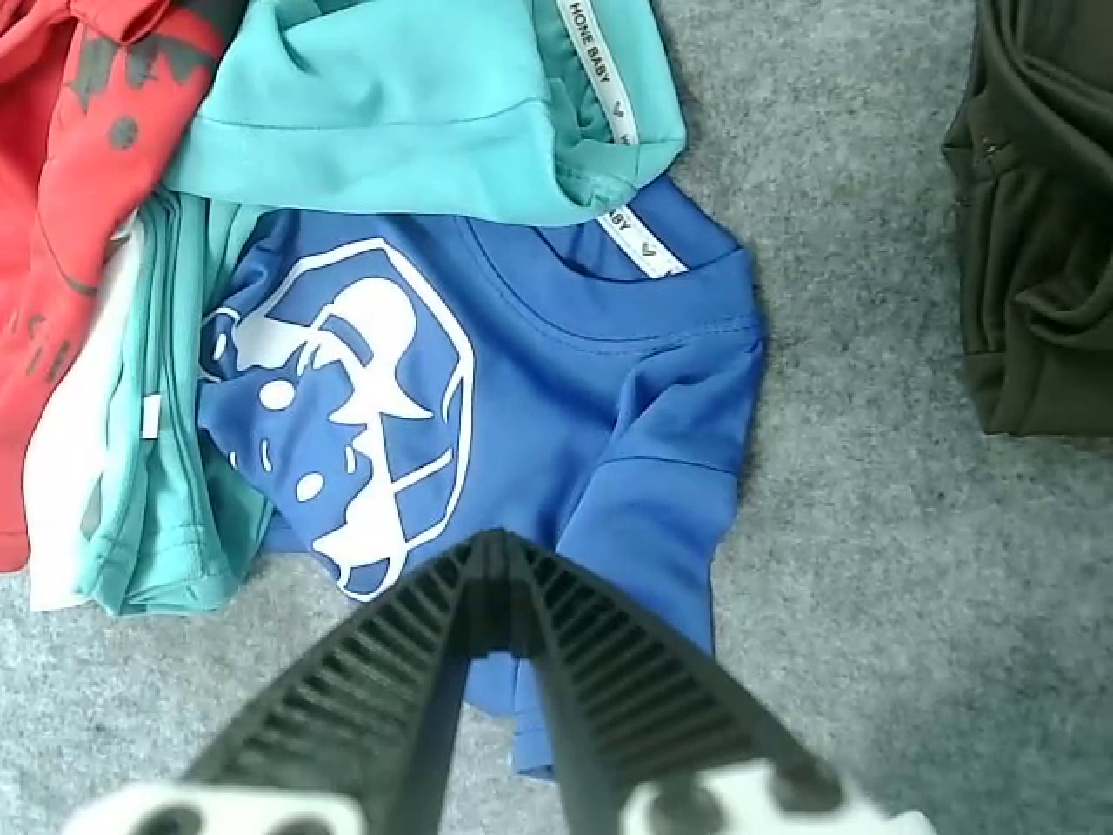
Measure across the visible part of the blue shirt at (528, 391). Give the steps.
Actual span ≈ 18.5 cm
Endpoints: (203, 344), (748, 423)
Span in pixels = √((748 − 203)² + (423 − 344)²) = 551 px
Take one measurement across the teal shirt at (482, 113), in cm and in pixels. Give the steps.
Actual span ≈ 15.0 cm
Endpoints: (199, 113), (679, 113)
Span in pixels = 679 − 199 = 480 px
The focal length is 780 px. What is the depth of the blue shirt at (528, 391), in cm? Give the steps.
Distance from the camera = focal length × actual span / span in pixels = 780 × 18.5 / 551 = 26.2 cm
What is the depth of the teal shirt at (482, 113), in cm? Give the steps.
Distance from the camera = focal length × actual span / span in pixels = 780 × 15.0 / 480 = 24.4 cm
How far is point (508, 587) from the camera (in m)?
0.118
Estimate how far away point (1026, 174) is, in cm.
21.3
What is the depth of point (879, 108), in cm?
24.5
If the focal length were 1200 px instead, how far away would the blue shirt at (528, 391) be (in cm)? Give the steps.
Distance from the camera = focal length × actual span / span in pixels = 1200 × 18.5 / 551 = 40.3 cm
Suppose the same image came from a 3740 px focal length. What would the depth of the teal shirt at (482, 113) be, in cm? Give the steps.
Distance from the camera = focal length × actual span / span in pixels = 3740 × 15.0 / 480 = 116.9 cm
